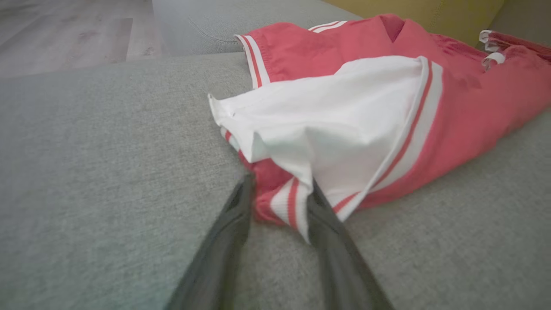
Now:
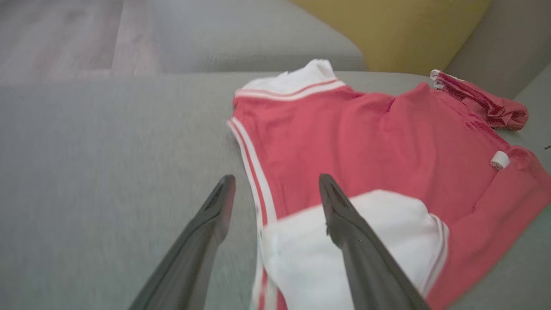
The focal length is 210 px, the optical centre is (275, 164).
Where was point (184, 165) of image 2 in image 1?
[187, 143]
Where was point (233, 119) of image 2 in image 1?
moved
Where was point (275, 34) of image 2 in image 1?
[288, 17]
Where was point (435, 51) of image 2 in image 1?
[468, 23]
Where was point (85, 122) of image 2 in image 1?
[59, 102]
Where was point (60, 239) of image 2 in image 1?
out of view
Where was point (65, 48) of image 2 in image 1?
[77, 65]
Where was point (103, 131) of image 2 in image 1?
[79, 110]
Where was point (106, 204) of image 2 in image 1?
[63, 206]
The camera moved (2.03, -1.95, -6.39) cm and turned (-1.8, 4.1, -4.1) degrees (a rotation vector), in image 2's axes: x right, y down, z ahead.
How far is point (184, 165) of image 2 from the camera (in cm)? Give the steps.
Match in image 1: (187, 143)
Lens distortion: small
With the camera's turn undone = (187, 143) rotated by (1.8, -4.1, 4.1) degrees = (170, 128)
Shift in y = 128 - 165 = -37 px
Pixels from centre = 128 - 164 = -36 px
Depth = (focal length × move down - pixels from centre × move ahead) / shift = (210 × (-1.95) - (-36) × (-6.39)) / (-37) = (-409.5 - 230.04) / (-37) = -639.54 / (-37) = 17.3 cm
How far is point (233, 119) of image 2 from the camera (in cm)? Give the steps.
Match in image 1: it moved, so can't triangulate
Depth ≈ 21.7 cm
